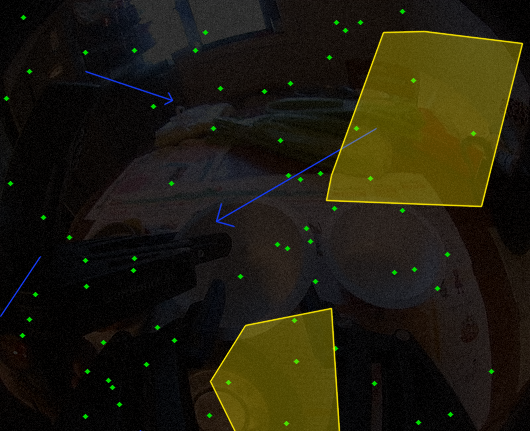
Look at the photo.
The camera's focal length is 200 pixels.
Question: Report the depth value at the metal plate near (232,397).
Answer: 12.4 centimetres

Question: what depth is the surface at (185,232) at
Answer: 14.9 centimetres

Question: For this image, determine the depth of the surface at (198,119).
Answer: 46.8 centimetres

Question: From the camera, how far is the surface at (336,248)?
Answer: 16.0 centimetres

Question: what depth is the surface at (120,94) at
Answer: 65.3 centimetres

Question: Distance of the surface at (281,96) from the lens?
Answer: 104.7 centimetres

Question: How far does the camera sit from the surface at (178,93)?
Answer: 105.0 centimetres

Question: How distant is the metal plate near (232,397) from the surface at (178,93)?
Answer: 151.2 centimetres

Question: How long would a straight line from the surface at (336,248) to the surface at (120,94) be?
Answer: 115.7 centimetres

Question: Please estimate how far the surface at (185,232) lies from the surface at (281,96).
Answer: 124.0 centimetres

